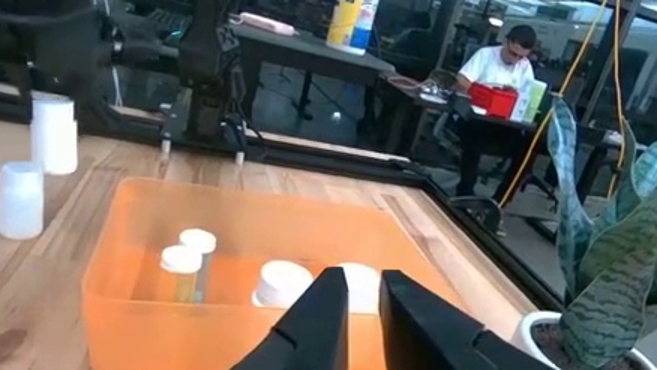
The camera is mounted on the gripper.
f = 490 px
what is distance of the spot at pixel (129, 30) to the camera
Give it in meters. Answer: About 0.469 meters.
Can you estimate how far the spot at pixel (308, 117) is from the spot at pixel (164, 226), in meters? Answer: About 3.009 meters.
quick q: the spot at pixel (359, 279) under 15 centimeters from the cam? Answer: No.
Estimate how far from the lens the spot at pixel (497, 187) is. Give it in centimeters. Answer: About 327.0 centimeters.
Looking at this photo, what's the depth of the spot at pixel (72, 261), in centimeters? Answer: About 39.8 centimeters.
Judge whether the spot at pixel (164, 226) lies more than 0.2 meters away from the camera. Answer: Yes.
